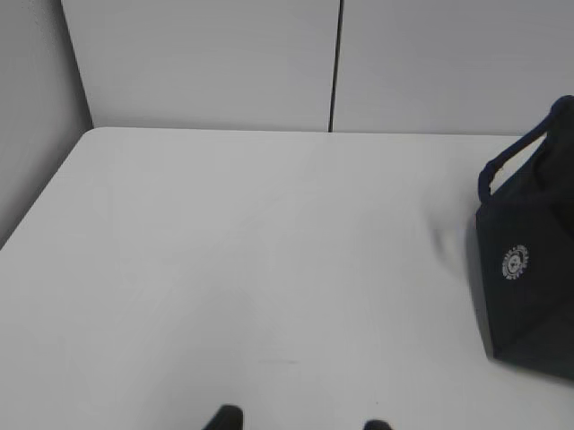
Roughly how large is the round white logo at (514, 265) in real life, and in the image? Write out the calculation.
Actual size ≈ 2.9 cm
Endpoints: (511, 280), (519, 246)
Size in the image = √((519 − 511)² + (280 − 246)²) = 35 px
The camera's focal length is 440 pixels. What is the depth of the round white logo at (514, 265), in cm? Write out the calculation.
Depth = focal length × actual size ÷ size in the image = 440 × 2.9 ÷ 35 = 36.5 cm
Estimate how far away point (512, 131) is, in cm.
65.6
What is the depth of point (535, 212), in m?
0.35
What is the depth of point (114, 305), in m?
0.40
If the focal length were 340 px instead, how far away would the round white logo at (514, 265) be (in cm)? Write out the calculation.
Depth = focal length × actual size ÷ size in the image = 340 × 2.9 ÷ 35 = 28.2 cm
